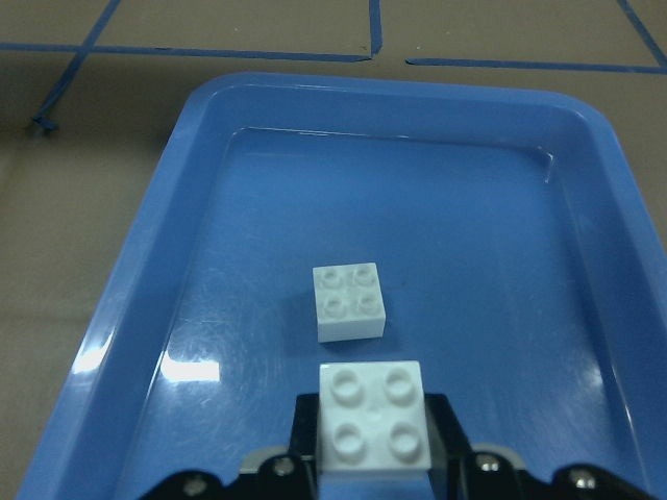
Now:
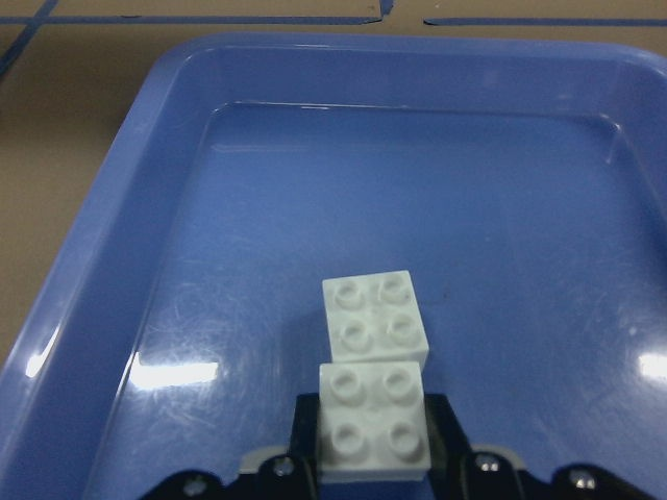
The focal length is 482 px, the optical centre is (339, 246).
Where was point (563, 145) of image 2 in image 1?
[507, 170]
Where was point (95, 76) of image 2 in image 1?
[135, 101]
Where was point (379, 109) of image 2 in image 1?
[364, 137]
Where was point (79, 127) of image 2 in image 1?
[125, 144]
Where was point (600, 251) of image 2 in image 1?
[524, 254]
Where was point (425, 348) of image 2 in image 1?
[383, 316]
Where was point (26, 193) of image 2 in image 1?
[86, 196]
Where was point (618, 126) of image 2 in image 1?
[551, 156]
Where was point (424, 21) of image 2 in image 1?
[406, 61]
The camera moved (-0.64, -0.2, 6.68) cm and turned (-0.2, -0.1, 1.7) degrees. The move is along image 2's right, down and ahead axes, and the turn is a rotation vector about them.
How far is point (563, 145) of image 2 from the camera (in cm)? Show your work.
Same point in image 1: (507, 170)
Lens distortion: small
Corrected for the turn = (507, 170) rotated by (0.2, 0.1, -1.7) degrees = (506, 163)
Disparity in x = 506 - 563 = -57 px
Pixels from centre = 506 - 339 = 167 px
Depth = (focal length * move right - pixels from centre * move ahead) / disparity = (482 * (-0.64) - 167 * 6.68) / (-57) = (-308.48 - 1115.56) / (-57) = -1424.04 / (-57) = 25.0 cm
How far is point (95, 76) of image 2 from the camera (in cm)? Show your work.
Same point in image 1: (135, 101)
Lens distortion: small
Corrected for the turn = (135, 101) rotated by (0.2, 0.1, -1.7) degrees = (132, 105)
Disparity in x = 132 - 95 = 37 px
Pixels from centre = 132 - 339 = -207 px
Depth = (focal length * move right - pixels from centre * move ahead) / disparity = (482 * (-0.64) - (-207) * 6.68) / 37 = (-308.48 - (-1382.76)) / 37 = 1074.28 / 37 = 29.0 cm
